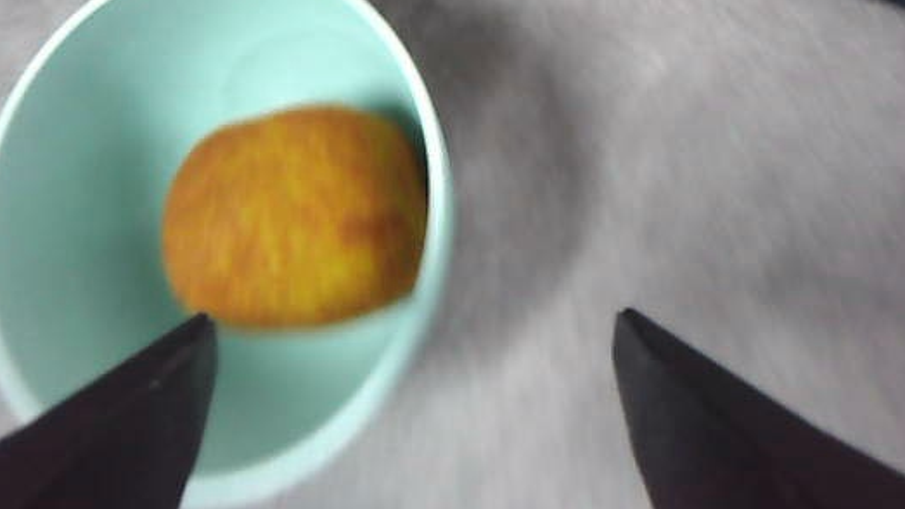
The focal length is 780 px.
Which side of the deep mint-teal ceramic bowl at x=215, y=38 do I nudge, right or left, so it ends up closer to the middle of the image? left
Is the small oval brownish-orange fruit at x=296, y=205 closer to the left or right edge of the photo? left
If the image centre were the origin and the x-axis pointed right, would the deep mint-teal ceramic bowl at x=215, y=38's x value be positive or negative? negative
